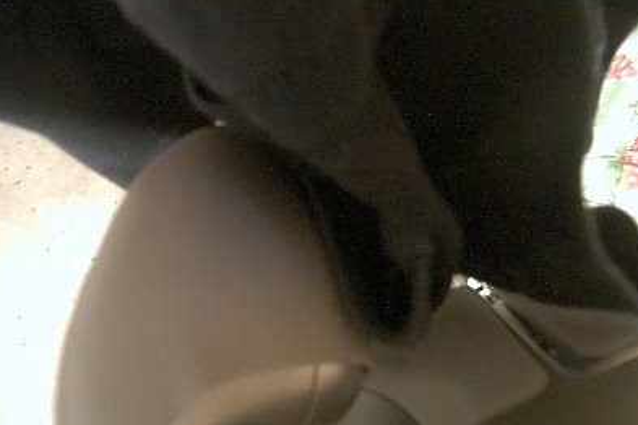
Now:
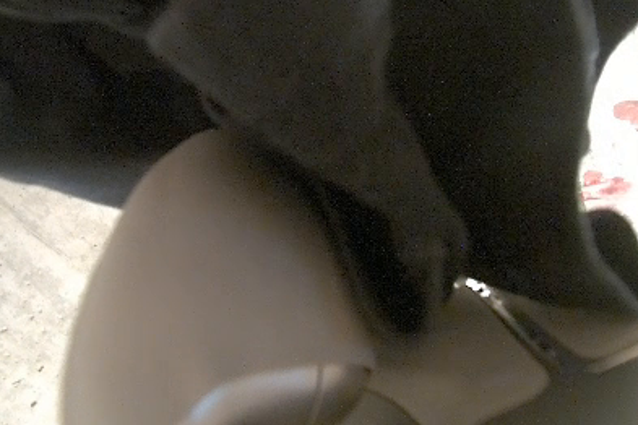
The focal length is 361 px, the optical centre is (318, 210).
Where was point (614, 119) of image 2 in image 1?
out of view
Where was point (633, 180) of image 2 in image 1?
out of view
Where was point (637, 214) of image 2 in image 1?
out of view
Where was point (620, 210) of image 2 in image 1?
out of view
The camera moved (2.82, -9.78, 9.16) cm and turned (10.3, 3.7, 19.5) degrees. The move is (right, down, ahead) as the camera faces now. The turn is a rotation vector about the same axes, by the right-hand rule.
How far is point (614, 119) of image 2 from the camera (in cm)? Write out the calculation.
Same point in image 1: out of view, so can't triangulate
Estimated depth ~ 43.0 cm
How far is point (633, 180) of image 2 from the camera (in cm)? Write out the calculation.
Same point in image 1: out of view, so can't triangulate
Estimated depth ~ 46.8 cm
